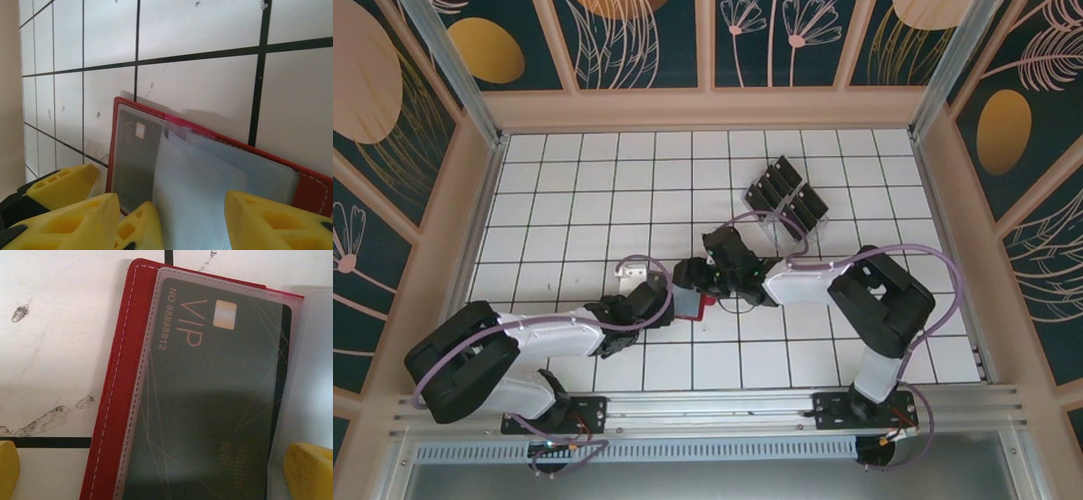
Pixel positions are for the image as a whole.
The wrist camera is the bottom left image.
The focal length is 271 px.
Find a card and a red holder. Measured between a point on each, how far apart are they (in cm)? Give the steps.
Card: at (209, 410), depth ≈ 9.7 cm
Red holder: at (115, 397), depth ≈ 9.7 cm
Gap across the image ≈ 3.4 cm
Depth gap = 9.7 - 9.7 = 0.0 cm
Distance = sqrt(gap across the image^2 + depth gap^2) = sqrt(3.4^2 + 0.0^2) = 3.4 cm
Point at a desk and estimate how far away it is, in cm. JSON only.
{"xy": [45, 274], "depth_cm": 11.7}
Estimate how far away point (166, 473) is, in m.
0.09
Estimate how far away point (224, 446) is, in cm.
9.4
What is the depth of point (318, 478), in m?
0.08
